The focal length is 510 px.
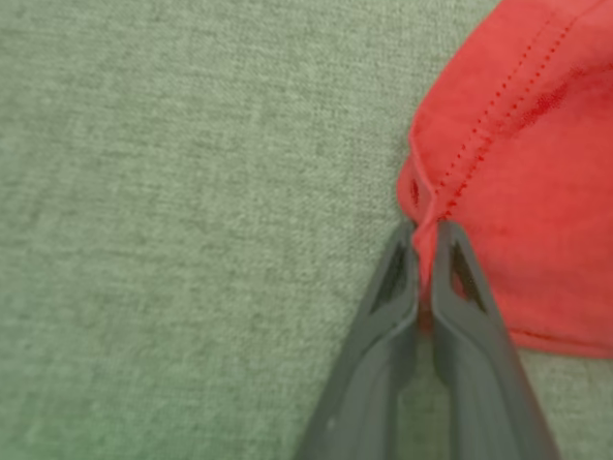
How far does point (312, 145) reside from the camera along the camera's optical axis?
110 mm

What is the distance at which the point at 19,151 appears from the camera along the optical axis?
4.22 inches

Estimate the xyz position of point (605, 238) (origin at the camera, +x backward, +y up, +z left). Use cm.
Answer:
(-9.8, -0.2, -6.4)

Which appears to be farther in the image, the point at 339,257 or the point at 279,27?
the point at 279,27

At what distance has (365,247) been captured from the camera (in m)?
0.10

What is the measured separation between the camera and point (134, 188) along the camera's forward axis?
0.10m

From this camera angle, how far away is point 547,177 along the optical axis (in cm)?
10.6

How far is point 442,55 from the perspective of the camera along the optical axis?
12.6 centimetres

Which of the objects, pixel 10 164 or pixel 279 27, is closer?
pixel 10 164

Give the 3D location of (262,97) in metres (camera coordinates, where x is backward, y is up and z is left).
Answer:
(-0.116, 0.029, 0.009)

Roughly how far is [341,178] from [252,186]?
0.71 inches

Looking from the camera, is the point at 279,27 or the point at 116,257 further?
the point at 279,27

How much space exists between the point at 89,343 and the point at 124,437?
0.055ft

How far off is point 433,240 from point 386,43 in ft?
0.19

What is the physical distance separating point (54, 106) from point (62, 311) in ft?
0.14

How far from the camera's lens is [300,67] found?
12.1 centimetres

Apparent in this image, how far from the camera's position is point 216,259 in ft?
0.32

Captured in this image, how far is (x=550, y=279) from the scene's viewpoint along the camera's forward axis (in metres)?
0.10

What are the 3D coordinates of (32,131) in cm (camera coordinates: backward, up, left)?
(-11.0, 1.9, 5.2)

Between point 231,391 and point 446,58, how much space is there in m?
0.09

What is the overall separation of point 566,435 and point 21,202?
10.8 cm
